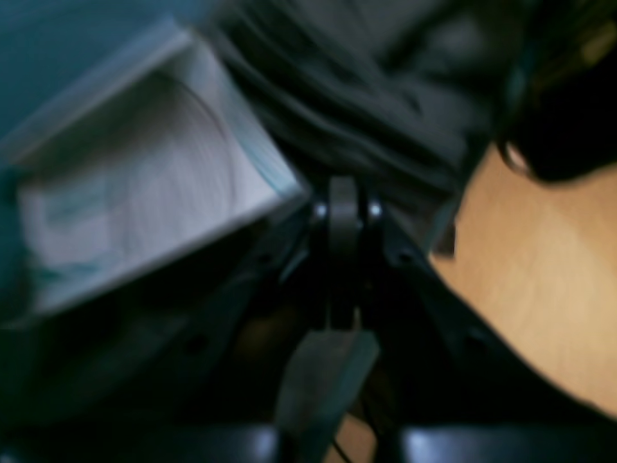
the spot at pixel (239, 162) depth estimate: 7.1 inches
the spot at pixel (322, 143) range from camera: 7.2 inches
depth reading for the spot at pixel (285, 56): 7.3 inches
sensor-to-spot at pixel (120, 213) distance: 7.4 inches
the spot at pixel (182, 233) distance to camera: 7.2 inches
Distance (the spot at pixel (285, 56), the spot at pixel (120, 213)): 4.6 inches
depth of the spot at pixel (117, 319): 7.2 inches
